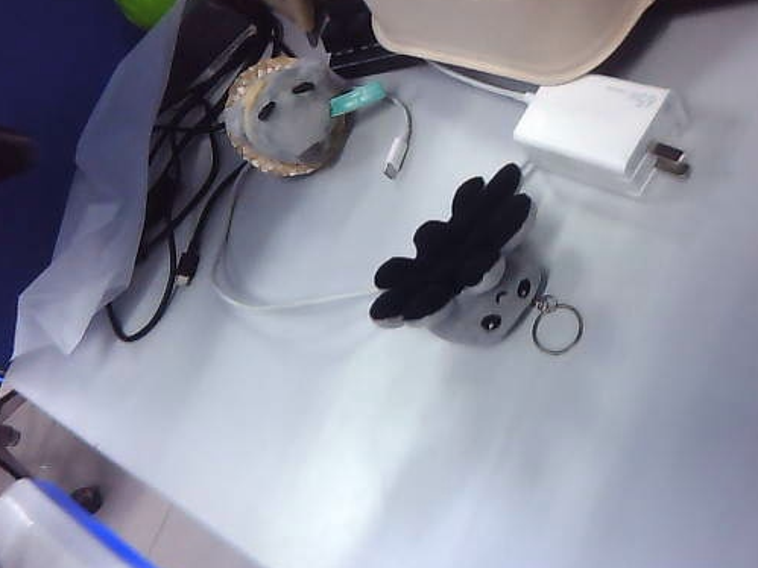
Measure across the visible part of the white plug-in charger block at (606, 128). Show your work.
Actual span ≈ 5.0 cm
Edge pixels: (594, 188), (617, 79)
Span in pixels = √((617 - 594)² + (188 - 79)²) = 111 px
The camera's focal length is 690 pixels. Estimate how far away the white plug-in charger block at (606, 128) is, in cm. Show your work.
Depth = focal length × actual span / span in pixels = 690 × 5.0 / 111 = 31.1 cm
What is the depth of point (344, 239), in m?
0.42
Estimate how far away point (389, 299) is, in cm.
31.2
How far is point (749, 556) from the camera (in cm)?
25.2
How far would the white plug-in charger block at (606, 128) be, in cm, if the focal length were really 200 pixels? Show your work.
Depth = focal length × actual span / span in pixels = 200 × 5.0 / 111 = 9.0 cm
